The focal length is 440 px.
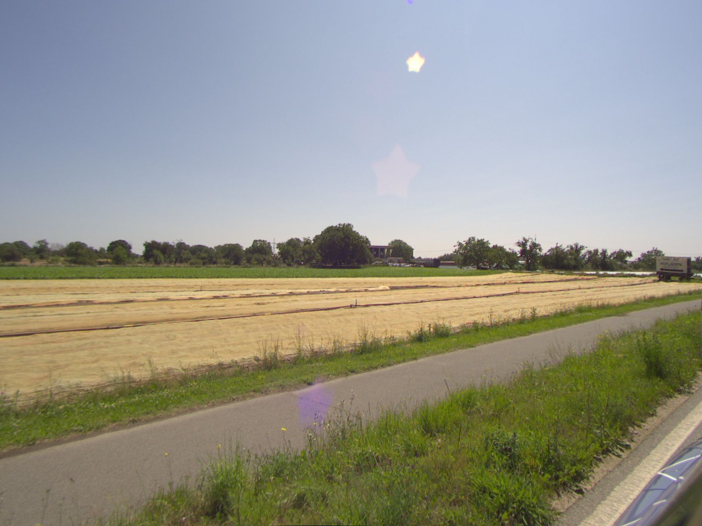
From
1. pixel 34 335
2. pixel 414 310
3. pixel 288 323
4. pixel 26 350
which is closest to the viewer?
pixel 26 350

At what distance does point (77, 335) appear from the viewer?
1283cm

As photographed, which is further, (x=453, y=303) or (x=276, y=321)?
(x=453, y=303)

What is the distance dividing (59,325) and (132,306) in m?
7.01

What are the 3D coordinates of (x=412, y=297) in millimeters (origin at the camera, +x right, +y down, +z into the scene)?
(4048, 2193, 29148)

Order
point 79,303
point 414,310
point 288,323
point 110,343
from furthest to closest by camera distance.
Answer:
point 79,303, point 414,310, point 288,323, point 110,343

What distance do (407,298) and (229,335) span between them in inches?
665

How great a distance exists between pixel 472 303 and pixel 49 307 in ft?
76.5

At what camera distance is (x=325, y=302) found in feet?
83.2

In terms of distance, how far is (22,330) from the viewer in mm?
13844

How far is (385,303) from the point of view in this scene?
25.3 metres

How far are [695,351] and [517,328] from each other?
20.9ft

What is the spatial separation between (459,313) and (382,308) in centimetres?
413

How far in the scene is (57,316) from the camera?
56.0 ft

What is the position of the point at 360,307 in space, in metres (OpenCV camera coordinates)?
(0.50, 2.20, 22.79)

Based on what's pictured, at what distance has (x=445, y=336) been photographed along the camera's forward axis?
479 inches

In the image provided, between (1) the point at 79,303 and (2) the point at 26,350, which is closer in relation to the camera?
(2) the point at 26,350

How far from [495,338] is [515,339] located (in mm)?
496

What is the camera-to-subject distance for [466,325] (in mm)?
15965

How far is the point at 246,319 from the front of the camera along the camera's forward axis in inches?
684

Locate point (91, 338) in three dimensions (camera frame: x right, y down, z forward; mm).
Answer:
(-7864, 2211, 12736)

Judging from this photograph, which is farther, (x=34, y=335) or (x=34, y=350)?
(x=34, y=335)

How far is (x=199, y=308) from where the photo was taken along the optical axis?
21.2 metres
